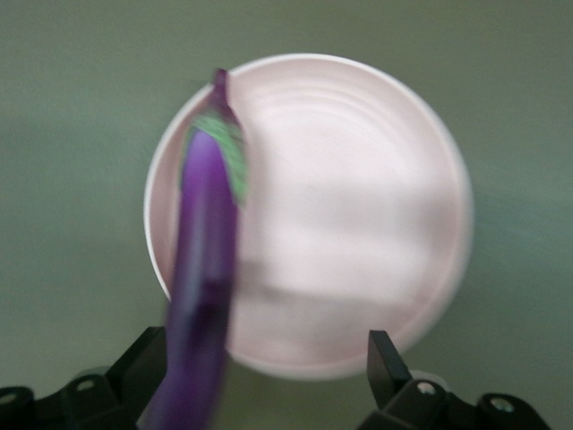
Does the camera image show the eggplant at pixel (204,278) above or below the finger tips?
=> above
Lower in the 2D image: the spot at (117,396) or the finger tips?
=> the spot at (117,396)
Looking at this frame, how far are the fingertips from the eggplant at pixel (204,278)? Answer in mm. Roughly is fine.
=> roughly 53 mm
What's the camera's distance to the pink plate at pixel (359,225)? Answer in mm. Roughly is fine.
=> roughly 232 mm
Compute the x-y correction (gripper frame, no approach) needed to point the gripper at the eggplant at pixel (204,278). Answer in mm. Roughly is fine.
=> left by 36 mm, up by 27 mm
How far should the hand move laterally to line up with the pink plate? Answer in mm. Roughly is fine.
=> right by 57 mm
